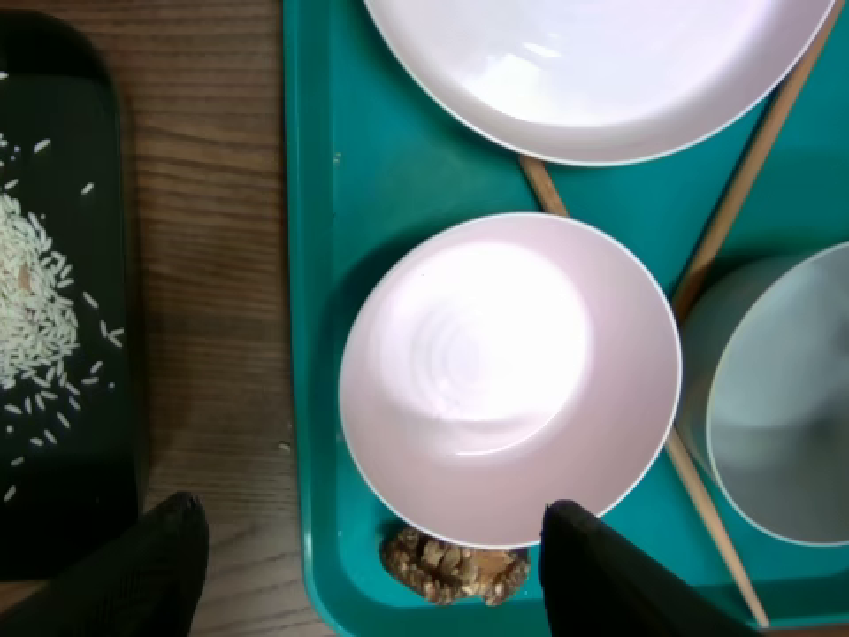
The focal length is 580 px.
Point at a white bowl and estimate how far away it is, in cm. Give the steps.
Position in the image: (510, 372)
Edges: (349, 448), (668, 309)
Apparent size = sqrt((668 - 349)**2 + (448 - 309)**2) = 348 px
Physical size ~ 12.7 cm
Distance from the camera = focal length * physical size / apparent size = 580 * 12.7 / 348 = 21.2 cm
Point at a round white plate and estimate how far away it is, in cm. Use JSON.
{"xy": [596, 82], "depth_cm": 22.0}
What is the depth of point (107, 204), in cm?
21.5
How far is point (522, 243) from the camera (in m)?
0.216
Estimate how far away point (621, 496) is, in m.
0.213
